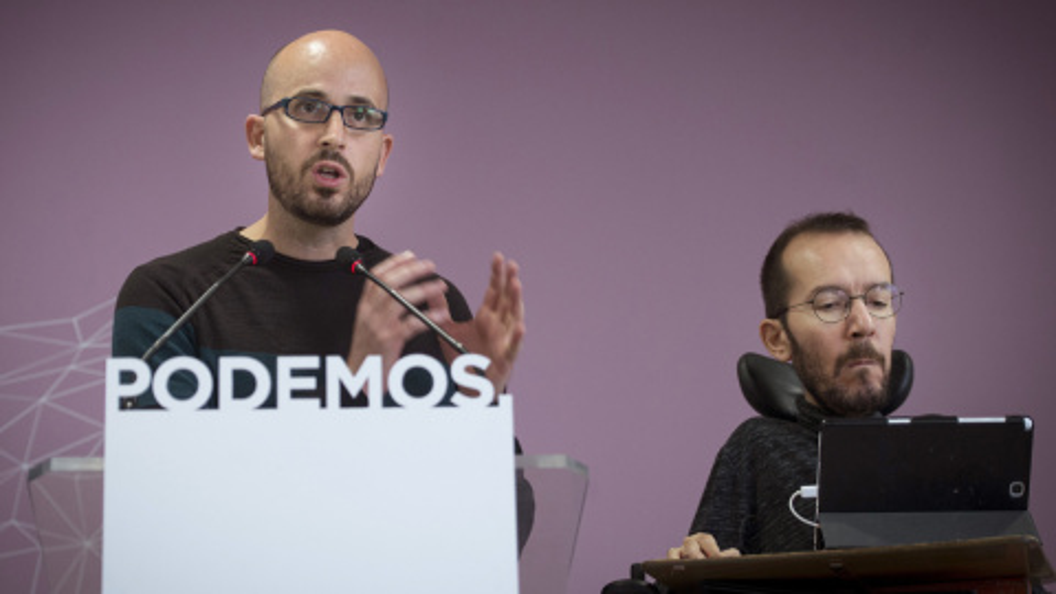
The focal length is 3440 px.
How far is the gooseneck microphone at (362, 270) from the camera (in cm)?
343.4
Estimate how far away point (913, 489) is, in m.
3.489
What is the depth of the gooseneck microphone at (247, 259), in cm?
340.7
